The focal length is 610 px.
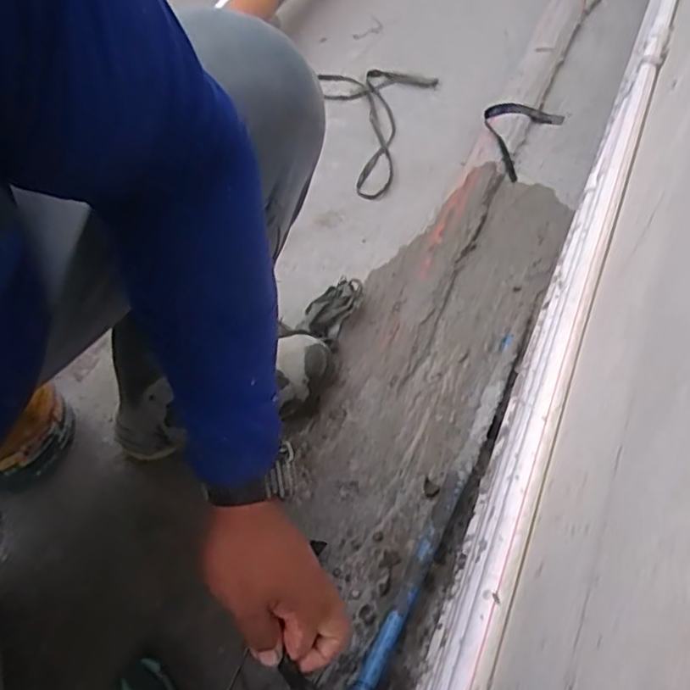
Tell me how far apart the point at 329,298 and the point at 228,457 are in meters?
0.527

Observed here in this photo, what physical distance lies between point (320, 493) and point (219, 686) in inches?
9.28

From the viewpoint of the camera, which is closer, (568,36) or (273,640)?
(273,640)

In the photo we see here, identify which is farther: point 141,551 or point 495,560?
point 141,551

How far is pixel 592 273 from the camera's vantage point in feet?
2.084

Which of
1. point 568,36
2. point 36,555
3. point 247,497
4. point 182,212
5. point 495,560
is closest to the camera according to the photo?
point 182,212

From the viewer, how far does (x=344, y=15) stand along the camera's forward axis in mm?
1354

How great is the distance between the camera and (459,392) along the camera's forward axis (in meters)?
0.852

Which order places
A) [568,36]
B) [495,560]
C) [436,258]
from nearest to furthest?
[495,560] → [436,258] → [568,36]

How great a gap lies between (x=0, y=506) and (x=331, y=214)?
65.2 centimetres

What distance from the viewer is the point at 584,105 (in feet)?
3.999

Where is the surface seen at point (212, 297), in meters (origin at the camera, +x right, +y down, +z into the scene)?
(-0.082, -0.029, 0.379)

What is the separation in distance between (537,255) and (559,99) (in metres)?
0.434

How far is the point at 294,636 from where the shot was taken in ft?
1.401

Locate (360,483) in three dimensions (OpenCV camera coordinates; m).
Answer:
(0.020, 0.175, 0.770)

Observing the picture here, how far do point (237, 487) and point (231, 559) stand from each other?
47 mm

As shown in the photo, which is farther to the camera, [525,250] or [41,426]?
[525,250]

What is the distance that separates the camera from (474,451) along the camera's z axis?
0.739m

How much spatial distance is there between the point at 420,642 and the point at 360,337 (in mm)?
405

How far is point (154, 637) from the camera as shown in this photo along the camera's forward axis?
653 millimetres

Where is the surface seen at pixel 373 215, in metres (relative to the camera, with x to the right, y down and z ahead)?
(0.049, -0.222, 1.050)

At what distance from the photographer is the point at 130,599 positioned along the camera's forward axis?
26.50 inches

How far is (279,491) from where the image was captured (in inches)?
16.76
